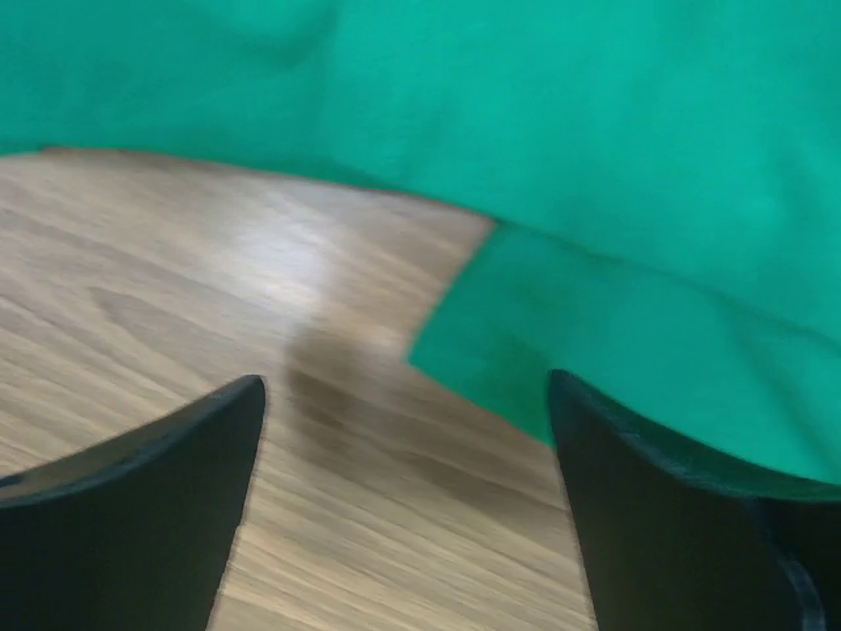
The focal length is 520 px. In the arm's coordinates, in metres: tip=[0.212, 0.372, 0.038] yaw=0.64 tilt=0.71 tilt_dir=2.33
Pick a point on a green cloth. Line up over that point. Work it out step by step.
Green cloth: at (649, 143)
Going straight down, the gripper lands at: (409, 376)
Offset right in the picture ~ 0.064 m
Offset up in the picture ~ 0.066 m
Picture right, in the arm's axes = (cos(yaw), sin(yaw)) = (cos(0.64), sin(0.64)) = (0.802, 0.597)
Picture up, in the arm's axes = (-sin(yaw), cos(yaw)) = (-0.597, 0.802)
Move = offset right * picture right + offset up * picture up = 0.064 * (0.802, 0.597) + 0.066 * (-0.597, 0.802) = (0.012, 0.091) m
New position = tip + move = (0.212, 0.372) + (0.012, 0.091) = (0.224, 0.463) m
Distance to move = sqrt(0.012**2 + 0.091**2) = 0.092 m
Lined up to begin with (within 0.02 m)? 0.092 >= 0.02, so no
